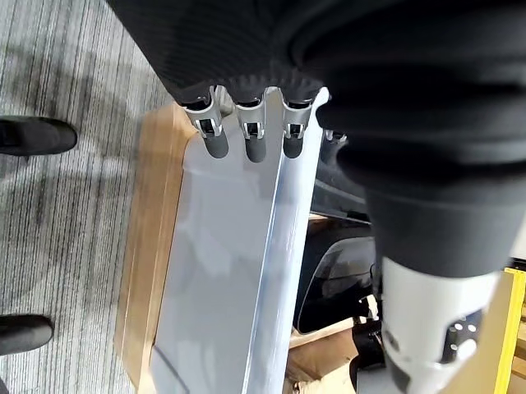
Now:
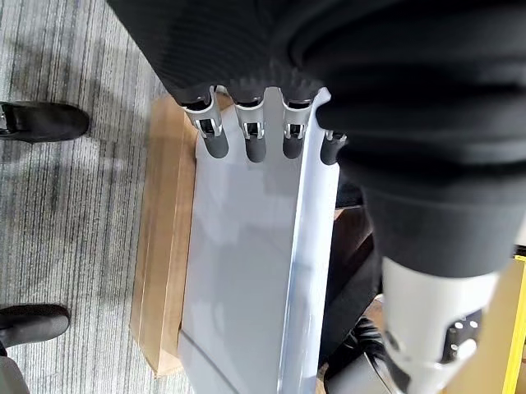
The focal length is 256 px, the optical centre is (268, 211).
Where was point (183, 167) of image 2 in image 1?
[170, 183]
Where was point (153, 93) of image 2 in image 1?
[144, 106]
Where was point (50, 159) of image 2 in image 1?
[37, 172]
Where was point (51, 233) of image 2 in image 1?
[35, 246]
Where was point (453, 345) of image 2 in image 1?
on the gripper
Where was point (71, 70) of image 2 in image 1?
[60, 84]
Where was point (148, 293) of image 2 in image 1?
[132, 308]
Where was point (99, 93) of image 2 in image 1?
[89, 107]
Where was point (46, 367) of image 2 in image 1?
[28, 380]
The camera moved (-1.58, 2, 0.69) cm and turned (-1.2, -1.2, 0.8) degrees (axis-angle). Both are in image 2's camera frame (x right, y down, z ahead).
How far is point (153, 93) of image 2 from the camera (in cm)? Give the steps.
Same point in image 1: (144, 106)
Lens distortion: small
Corrected for the turn = (144, 106) rotated by (1.2, 1.2, -0.8) degrees = (148, 102)
Parallax in y = 102 - 93 = 9 px, too small to triangulate
Estimated depth ~ 58.3 cm
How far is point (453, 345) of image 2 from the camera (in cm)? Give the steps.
Same point in image 1: it moves with the camera, so can't triangulate
Estimated depth ~ 7.2 cm
